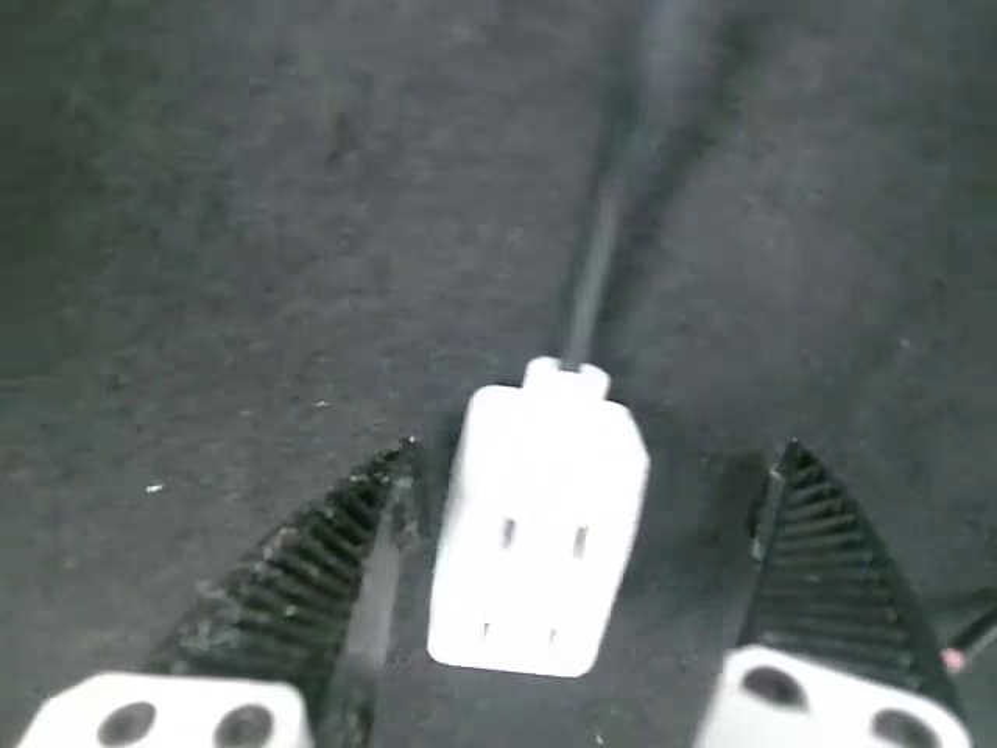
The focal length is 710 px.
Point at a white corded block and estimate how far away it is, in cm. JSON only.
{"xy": [552, 463], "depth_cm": 11.6}
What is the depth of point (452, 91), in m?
0.10
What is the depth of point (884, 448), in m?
0.13
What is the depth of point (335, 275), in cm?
11.3
